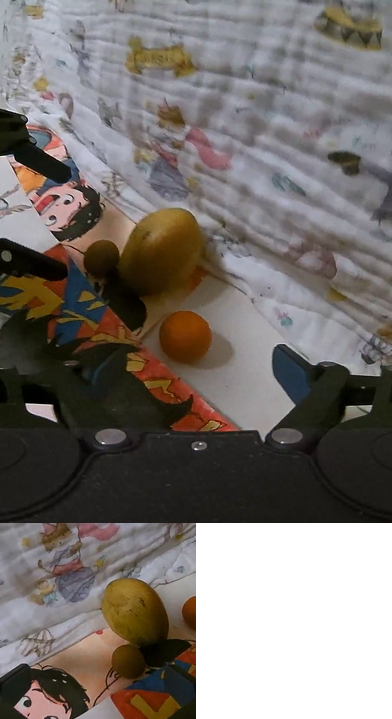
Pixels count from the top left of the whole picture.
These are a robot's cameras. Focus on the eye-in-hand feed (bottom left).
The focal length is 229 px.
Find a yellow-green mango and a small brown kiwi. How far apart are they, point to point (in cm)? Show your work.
Yellow-green mango: at (135, 610), depth ≈ 18.8 cm
Small brown kiwi: at (128, 661), depth ≈ 18.1 cm
Offset in the image plane ≈ 4.2 cm
Depth offset = 18.8 - 18.1 = 0.7 cm
Distance = sqrt(offset in the image plane^2 + depth offset^2) = sqrt(4.2^2 + 0.7^2) = 4.3 cm
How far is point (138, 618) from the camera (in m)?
0.188
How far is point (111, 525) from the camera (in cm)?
19.3
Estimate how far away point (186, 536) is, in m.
0.271
